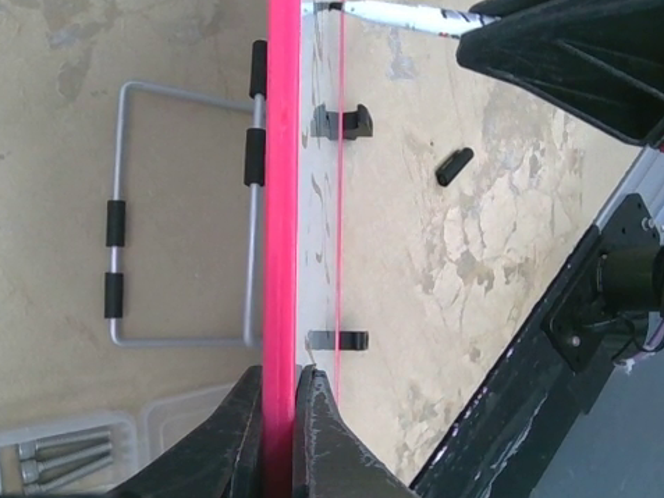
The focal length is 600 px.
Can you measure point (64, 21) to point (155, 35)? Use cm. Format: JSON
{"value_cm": 5.1}
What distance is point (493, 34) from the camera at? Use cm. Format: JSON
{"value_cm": 22.9}
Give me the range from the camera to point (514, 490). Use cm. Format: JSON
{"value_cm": 51.8}
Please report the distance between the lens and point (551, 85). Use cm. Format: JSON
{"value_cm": 24.0}
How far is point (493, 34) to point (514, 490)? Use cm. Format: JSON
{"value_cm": 42.3}
